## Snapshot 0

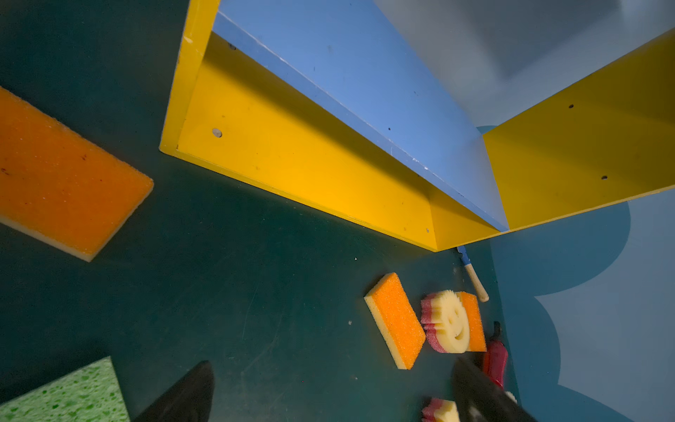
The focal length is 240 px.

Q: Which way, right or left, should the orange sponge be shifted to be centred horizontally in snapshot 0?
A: Right.
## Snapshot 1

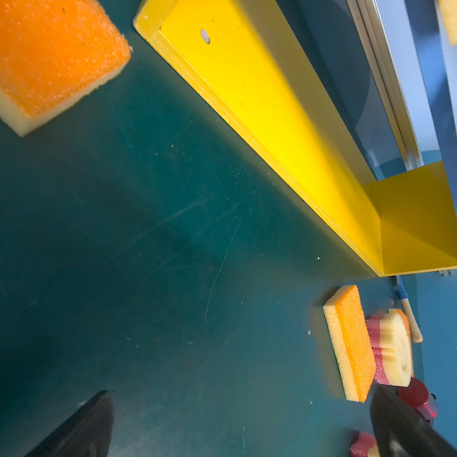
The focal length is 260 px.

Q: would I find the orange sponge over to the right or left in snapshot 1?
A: Right.
